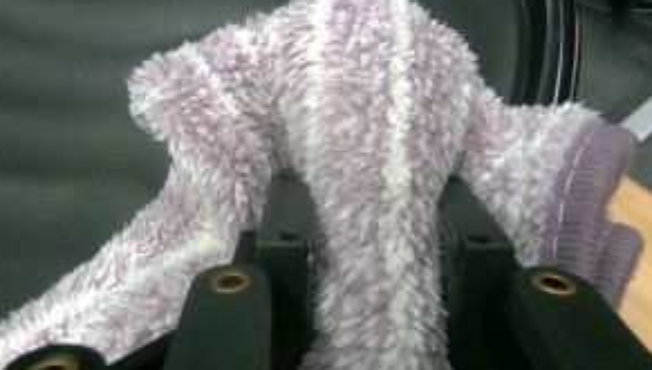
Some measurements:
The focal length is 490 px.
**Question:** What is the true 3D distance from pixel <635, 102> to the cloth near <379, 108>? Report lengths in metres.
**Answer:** 1.514

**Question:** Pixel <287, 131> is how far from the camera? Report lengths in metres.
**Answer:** 0.107

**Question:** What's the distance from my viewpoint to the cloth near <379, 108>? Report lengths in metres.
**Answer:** 0.098

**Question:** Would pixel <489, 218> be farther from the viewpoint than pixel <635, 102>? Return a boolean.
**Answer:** False

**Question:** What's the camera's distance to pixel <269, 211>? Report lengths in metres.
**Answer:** 0.087

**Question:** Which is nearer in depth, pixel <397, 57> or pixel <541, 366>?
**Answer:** pixel <541, 366>

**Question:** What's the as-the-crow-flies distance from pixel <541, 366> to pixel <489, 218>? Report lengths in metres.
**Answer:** 0.030

